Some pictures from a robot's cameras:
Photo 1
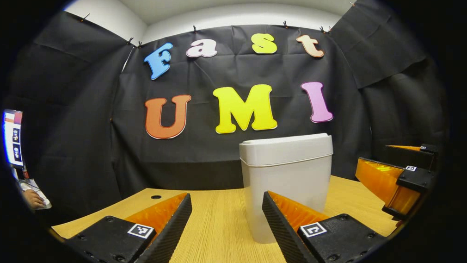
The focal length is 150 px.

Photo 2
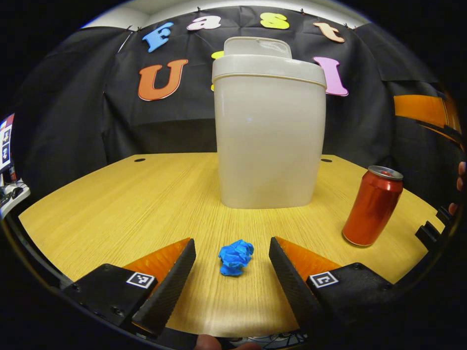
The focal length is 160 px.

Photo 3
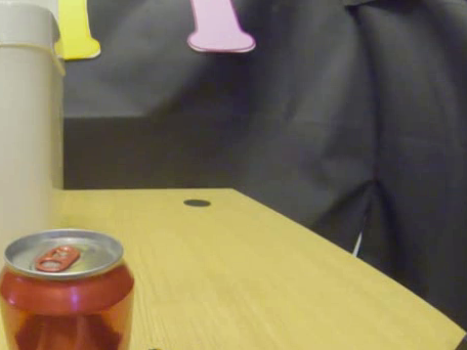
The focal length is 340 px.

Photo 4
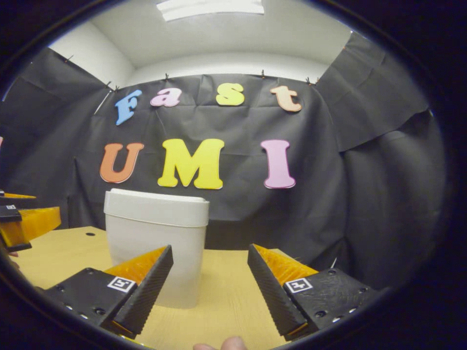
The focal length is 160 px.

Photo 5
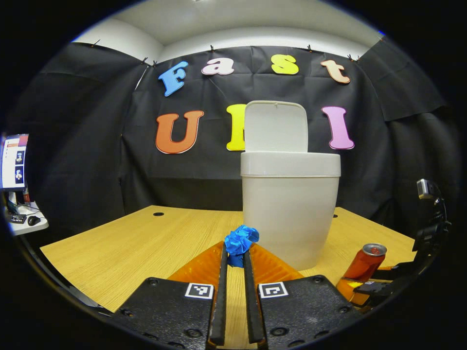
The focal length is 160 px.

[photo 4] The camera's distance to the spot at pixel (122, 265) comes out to 0.078 metres.
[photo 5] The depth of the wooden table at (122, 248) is 0.315 metres.
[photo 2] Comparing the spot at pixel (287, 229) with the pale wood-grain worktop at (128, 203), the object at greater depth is the pale wood-grain worktop at (128, 203).
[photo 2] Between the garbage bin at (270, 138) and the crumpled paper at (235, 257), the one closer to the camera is the crumpled paper.
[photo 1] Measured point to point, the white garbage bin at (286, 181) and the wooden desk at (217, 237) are 0.268 metres apart.
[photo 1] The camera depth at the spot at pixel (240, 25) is 0.873 metres.
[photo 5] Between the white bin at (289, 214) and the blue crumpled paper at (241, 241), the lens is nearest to the blue crumpled paper.
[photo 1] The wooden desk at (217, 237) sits 0.300 metres from the camera.
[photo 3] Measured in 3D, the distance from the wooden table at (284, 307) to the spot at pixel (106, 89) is 0.657 metres.
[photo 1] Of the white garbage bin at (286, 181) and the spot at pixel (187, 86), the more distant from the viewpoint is the spot at pixel (187, 86).
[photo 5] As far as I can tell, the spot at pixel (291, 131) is 0.411 metres from the camera.
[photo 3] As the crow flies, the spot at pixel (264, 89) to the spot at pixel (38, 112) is 0.675 metres.
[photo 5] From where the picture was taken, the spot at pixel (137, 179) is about 0.815 metres away.
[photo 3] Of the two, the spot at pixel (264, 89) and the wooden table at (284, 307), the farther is the spot at pixel (264, 89).
